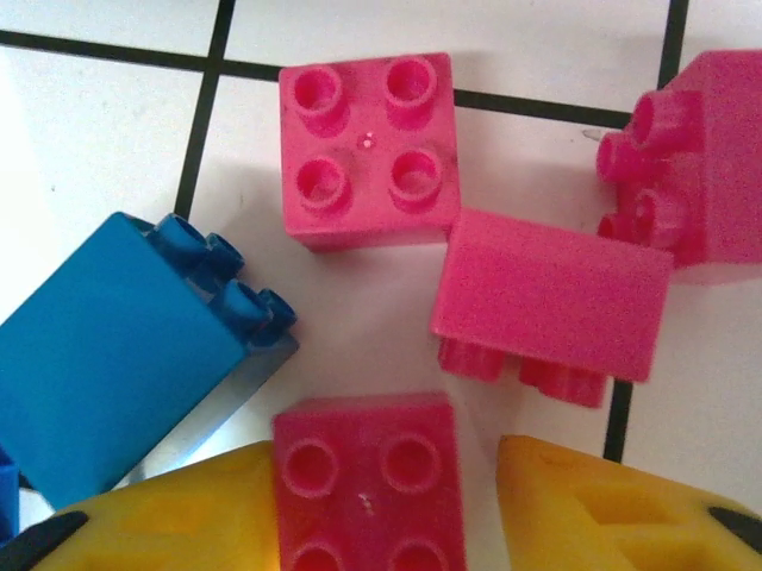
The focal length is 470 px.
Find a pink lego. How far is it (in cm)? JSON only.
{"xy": [369, 154], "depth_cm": 8.3}
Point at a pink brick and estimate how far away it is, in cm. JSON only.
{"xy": [684, 165], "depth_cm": 7.1}
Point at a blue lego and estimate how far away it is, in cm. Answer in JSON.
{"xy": [144, 320], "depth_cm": 7.2}
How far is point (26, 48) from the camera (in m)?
0.112
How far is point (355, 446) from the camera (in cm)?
7.7
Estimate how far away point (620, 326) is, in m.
0.066
